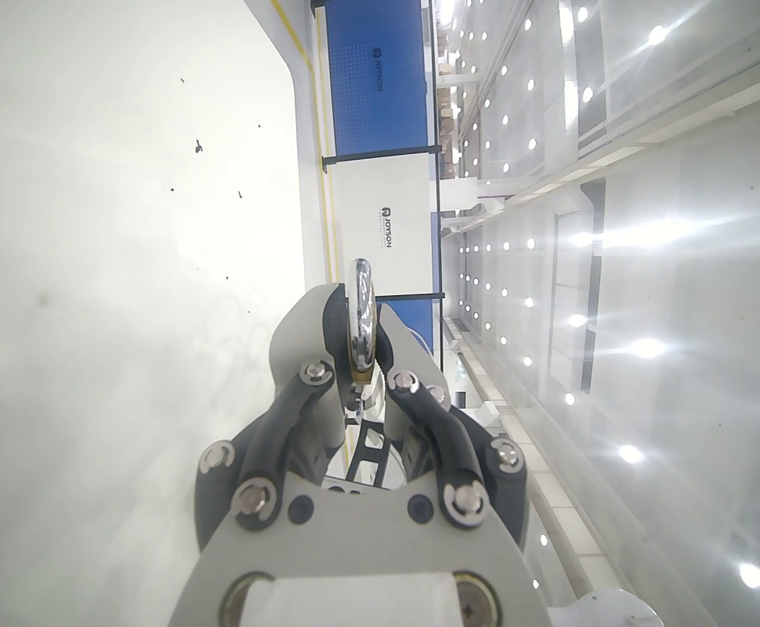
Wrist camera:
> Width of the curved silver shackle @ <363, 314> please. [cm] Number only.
1.1
